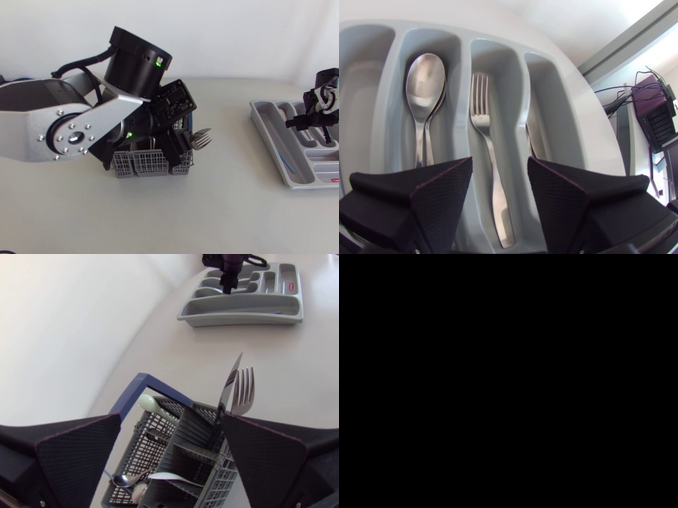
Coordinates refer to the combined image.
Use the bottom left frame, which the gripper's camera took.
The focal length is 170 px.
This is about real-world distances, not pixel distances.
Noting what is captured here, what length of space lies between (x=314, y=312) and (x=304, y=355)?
0.139m

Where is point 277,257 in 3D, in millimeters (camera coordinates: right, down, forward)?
(432, -485, 462)

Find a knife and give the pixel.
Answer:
(228, 386)

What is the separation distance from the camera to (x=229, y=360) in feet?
1.257

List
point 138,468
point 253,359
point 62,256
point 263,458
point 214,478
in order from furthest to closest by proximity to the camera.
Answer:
point 62,256 > point 253,359 > point 138,468 > point 214,478 > point 263,458

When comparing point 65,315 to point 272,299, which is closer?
point 272,299

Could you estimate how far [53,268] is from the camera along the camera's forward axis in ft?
1.465

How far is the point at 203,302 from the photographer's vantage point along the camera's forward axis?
0.495 metres

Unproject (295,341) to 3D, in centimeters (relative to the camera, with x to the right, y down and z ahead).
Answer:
(26.9, -8.1, 29.5)

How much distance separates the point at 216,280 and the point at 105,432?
0.612m

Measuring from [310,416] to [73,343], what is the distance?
724mm

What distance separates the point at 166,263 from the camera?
806 mm

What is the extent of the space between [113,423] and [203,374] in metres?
0.333

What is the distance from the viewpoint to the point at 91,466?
0.074 m

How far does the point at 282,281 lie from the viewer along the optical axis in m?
0.379

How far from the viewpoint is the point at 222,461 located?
17.1cm

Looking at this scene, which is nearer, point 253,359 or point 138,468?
point 138,468

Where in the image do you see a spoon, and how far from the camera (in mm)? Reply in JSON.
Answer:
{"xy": [127, 477], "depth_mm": 239}

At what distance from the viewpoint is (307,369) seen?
10.06 inches
